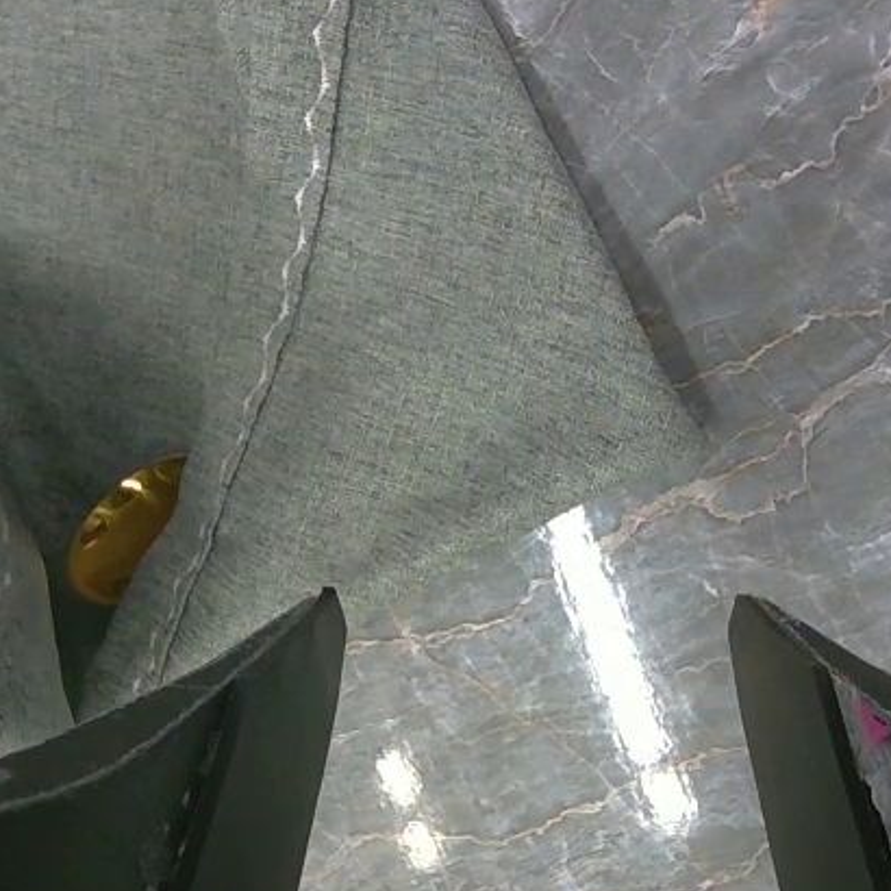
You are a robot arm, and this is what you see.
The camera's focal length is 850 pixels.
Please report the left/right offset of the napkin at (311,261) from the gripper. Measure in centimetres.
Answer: left 7.1
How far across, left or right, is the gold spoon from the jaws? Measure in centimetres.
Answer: left 14.0
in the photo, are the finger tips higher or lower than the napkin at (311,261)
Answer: lower
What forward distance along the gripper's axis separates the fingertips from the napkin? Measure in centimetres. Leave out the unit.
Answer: 15.0
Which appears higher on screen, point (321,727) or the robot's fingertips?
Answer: the robot's fingertips
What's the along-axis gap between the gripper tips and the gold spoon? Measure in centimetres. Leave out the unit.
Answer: 10.1
